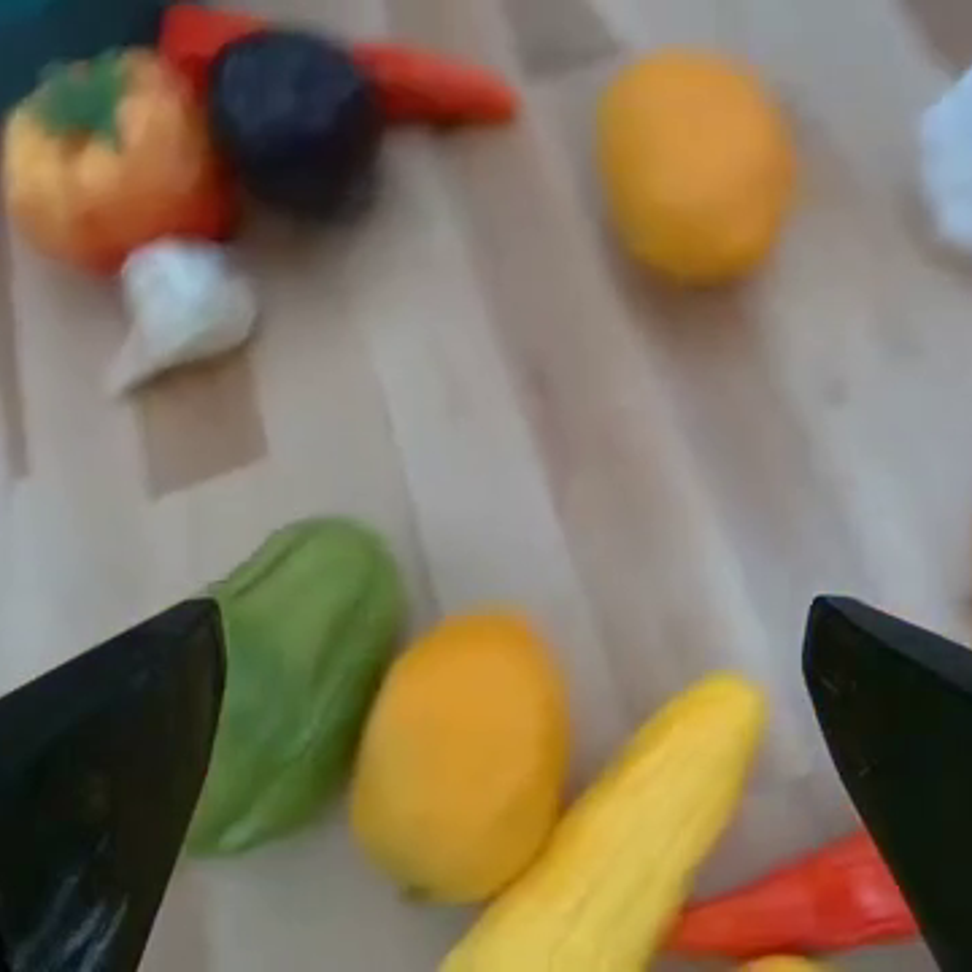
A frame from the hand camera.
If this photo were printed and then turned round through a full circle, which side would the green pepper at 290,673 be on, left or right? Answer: left
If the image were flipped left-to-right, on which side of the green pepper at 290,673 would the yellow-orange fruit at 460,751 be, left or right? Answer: left
